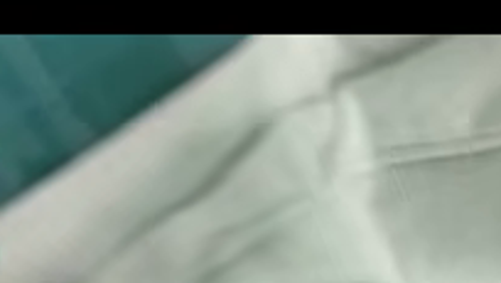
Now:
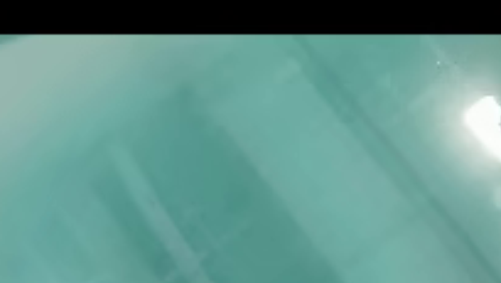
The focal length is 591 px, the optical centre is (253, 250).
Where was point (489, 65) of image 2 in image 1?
out of view
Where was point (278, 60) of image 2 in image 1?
out of view
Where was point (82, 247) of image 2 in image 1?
out of view
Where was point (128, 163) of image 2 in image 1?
out of view
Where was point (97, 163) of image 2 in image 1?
out of view
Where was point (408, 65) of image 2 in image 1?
out of view
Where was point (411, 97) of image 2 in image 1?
out of view
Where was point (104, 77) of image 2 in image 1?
out of view
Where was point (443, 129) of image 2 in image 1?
out of view
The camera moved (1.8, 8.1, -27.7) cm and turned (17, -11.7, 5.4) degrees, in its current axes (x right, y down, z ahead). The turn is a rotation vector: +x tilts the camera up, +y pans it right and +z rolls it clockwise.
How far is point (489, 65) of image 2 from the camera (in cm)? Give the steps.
Match in image 1: out of view, so can't triangulate
Depth ~ 58.5 cm
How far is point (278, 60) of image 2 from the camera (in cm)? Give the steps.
Match in image 1: out of view, so can't triangulate
Depth ~ 56.5 cm
